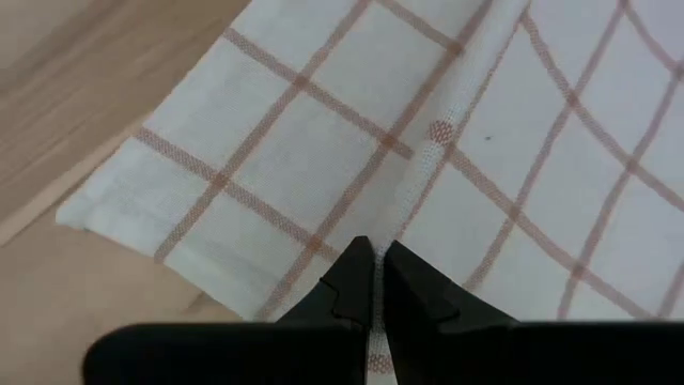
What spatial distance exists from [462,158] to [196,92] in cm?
13.3

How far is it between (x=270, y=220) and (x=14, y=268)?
0.13 meters

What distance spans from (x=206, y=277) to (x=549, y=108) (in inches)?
7.69

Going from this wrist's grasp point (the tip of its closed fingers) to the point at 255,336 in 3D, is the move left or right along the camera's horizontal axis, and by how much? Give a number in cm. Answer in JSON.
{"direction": "left", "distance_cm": 1.9}

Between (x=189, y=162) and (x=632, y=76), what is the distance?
244 millimetres

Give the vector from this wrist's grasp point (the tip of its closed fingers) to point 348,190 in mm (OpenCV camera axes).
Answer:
(-8, -22, 57)

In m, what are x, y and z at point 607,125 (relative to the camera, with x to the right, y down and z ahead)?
(0.147, -0.040, 0.191)

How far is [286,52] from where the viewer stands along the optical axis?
170mm

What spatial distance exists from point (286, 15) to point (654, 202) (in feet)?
0.73

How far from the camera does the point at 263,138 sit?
16.5 cm

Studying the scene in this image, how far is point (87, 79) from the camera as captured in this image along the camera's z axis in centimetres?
17.6

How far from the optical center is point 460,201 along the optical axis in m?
0.17

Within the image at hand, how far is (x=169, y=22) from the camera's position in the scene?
0.18m

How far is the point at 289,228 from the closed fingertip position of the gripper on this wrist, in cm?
6.5

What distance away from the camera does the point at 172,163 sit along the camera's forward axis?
16.0 cm

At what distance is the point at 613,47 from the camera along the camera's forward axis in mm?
194

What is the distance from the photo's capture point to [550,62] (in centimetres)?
18.5

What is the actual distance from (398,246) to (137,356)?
0.234 feet

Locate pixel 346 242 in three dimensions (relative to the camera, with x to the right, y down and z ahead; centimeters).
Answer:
(0.1, 2.2, 16.4)

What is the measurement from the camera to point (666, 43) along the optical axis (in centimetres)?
19.9

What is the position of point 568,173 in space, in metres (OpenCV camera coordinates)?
(0.121, -0.012, 0.186)

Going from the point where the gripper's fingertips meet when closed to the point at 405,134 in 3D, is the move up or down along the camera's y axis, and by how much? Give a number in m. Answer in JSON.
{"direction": "up", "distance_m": 0.050}
